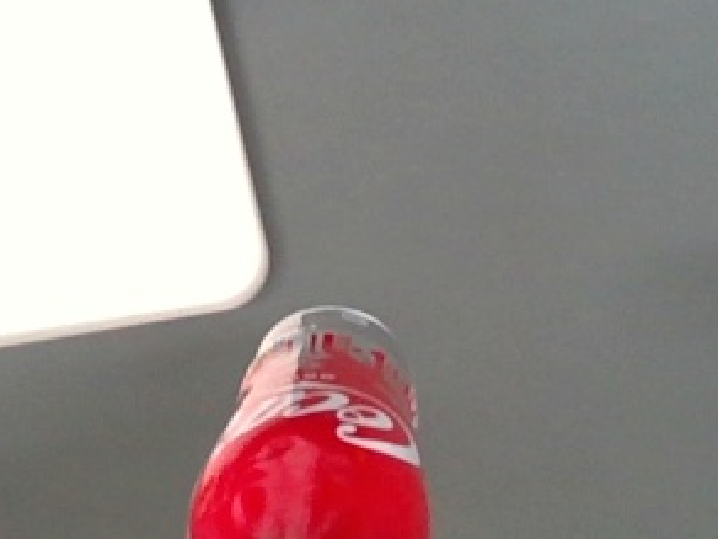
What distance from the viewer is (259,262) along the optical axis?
1.852ft

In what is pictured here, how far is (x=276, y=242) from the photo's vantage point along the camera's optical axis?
0.563 metres

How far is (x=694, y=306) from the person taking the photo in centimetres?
55.4

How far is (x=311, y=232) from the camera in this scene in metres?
0.560

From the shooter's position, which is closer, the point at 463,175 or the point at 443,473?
the point at 463,175

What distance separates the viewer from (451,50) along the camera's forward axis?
1.730 ft

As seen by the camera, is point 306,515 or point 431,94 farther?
point 431,94

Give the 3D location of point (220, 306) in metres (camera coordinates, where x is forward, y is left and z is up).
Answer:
(0.575, 0.085, -0.023)

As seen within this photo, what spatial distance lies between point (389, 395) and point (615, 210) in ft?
1.186

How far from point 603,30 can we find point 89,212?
0.312 metres

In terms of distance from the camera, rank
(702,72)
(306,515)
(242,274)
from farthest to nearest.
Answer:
(242,274), (702,72), (306,515)

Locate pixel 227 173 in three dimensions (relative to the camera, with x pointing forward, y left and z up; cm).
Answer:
(55.1, 7.7, 5.6)

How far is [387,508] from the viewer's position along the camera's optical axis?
6.55 inches

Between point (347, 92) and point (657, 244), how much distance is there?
197 mm

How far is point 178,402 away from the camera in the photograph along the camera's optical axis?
0.595m

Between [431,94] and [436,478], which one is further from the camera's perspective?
[436,478]

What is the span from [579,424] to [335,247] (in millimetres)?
183

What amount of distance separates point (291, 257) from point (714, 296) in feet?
0.809

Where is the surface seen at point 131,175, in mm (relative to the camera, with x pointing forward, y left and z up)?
(557, 134, 55)

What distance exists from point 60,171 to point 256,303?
0.462 feet

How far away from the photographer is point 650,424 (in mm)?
574

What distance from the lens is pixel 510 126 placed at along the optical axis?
0.536 metres

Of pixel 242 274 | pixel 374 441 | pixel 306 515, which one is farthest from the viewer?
pixel 242 274
